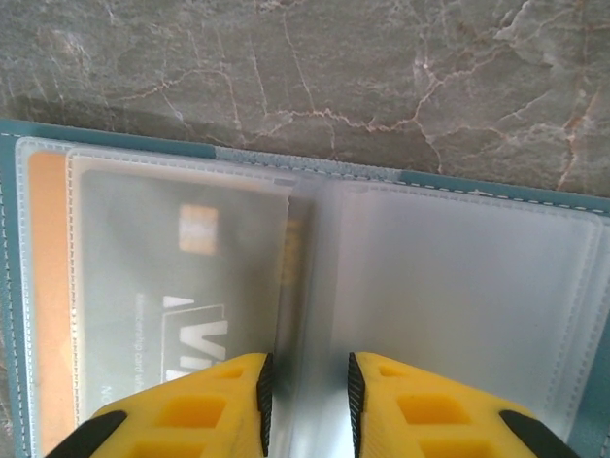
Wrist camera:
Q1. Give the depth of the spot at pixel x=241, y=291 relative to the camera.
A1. About 9.1cm.

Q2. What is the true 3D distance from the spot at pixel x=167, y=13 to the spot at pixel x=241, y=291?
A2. About 6.7cm.

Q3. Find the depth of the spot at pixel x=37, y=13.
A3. About 9.3cm.

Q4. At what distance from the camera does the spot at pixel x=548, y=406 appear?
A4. About 8.8cm.

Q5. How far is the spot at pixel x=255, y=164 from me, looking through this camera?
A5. About 9.0cm.

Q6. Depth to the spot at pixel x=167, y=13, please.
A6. About 8.8cm.

